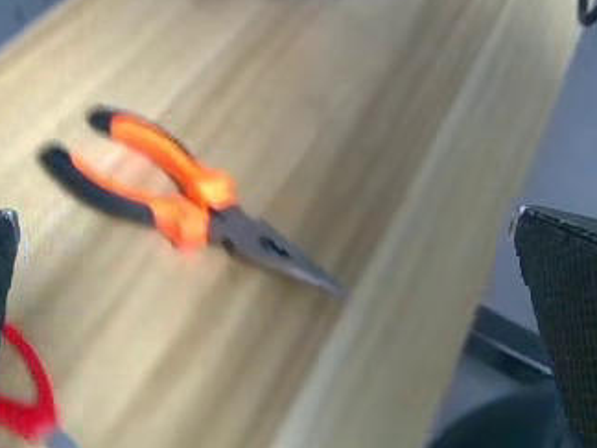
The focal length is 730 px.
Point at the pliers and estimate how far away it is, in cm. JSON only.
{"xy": [198, 218], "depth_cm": 33.7}
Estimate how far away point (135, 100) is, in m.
0.40
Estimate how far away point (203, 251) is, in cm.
34.6
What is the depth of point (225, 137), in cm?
39.5
